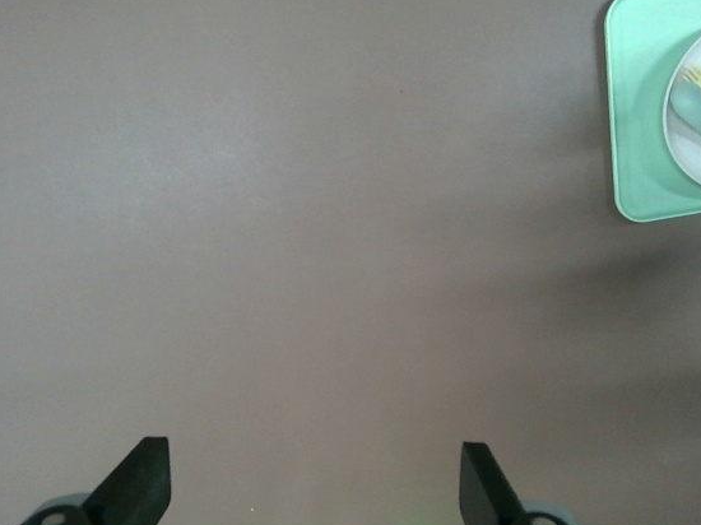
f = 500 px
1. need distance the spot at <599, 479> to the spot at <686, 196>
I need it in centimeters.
39.6
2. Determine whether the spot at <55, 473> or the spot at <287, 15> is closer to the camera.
spot at <287, 15>
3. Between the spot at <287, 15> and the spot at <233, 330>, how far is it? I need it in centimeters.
38.9
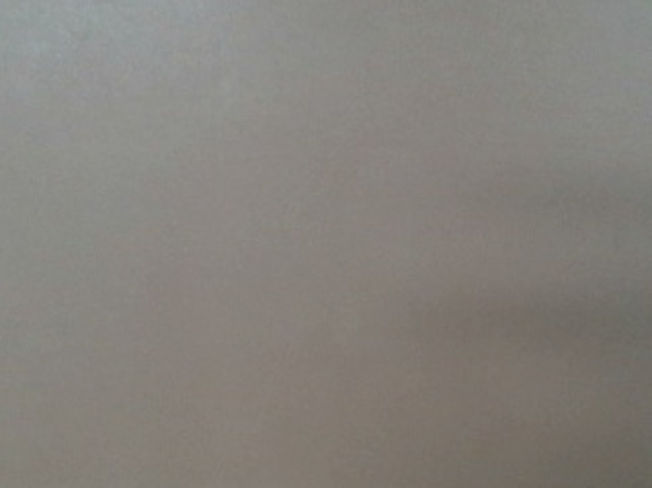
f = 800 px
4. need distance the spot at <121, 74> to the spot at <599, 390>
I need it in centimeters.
45.4
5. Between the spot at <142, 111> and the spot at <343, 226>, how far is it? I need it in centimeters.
17.8
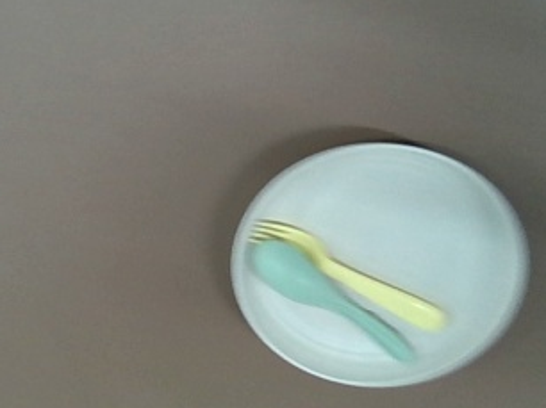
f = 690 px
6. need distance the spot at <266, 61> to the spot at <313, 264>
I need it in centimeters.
15.0
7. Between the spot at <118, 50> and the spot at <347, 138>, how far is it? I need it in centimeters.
16.5
